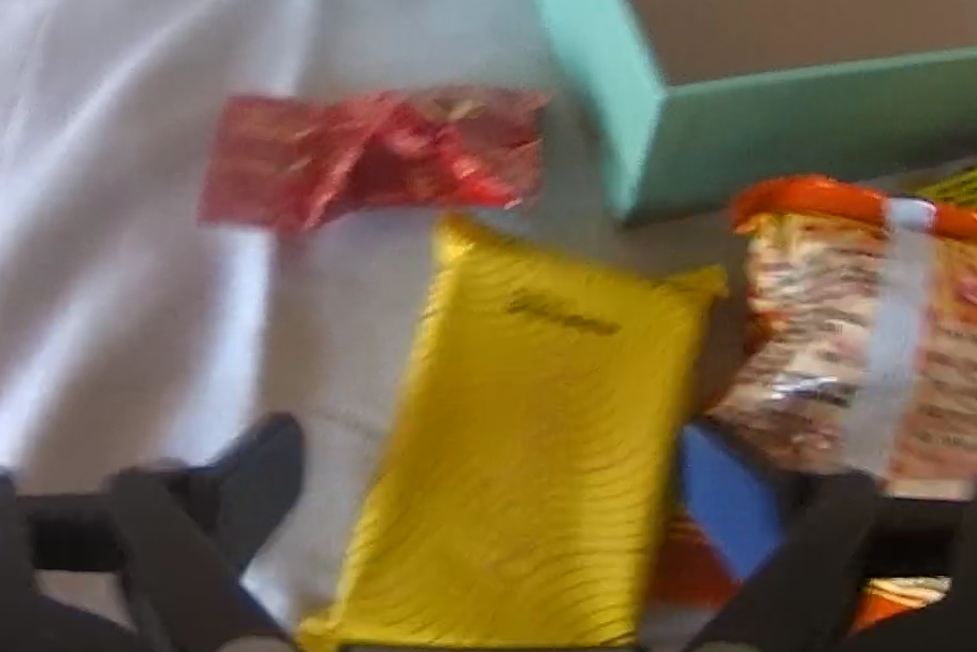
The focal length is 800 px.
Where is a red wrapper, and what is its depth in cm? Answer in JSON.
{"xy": [372, 157], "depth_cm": 18.0}
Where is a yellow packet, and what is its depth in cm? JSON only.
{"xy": [533, 436], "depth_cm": 15.4}
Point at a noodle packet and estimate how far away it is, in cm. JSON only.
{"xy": [899, 342], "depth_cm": 14.0}
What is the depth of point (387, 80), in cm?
22.4
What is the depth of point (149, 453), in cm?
17.4
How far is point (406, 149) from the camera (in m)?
0.180
